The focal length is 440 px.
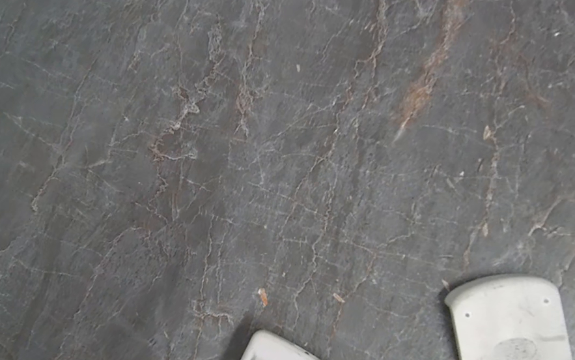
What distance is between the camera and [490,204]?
0.787ft

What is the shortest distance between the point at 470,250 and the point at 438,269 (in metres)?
0.018

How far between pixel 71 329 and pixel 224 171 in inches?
4.78

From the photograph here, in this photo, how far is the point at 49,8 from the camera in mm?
267

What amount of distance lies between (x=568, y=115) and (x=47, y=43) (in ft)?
0.971

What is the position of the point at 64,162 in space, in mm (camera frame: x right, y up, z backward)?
(-134, 10, -248)

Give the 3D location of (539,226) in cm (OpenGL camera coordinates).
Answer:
(12.4, -2.3, -23.8)

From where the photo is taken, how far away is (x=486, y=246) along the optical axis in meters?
0.236

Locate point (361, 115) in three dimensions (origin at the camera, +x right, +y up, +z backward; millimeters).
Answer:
(38, 32, -250)

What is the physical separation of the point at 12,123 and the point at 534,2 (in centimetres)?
30.4

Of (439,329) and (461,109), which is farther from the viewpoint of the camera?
(461,109)

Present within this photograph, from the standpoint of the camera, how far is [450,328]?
0.750 ft

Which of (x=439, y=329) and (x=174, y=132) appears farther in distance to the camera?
(x=174, y=132)

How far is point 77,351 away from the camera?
8.93 inches

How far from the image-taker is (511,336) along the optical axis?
222mm

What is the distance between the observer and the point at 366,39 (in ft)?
0.848

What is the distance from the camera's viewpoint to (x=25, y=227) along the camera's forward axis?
24.1cm

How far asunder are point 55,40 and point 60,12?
1.8 centimetres

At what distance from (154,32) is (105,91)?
0.044 metres

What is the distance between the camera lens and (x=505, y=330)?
22.2 cm

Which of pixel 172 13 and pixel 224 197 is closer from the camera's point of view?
pixel 224 197
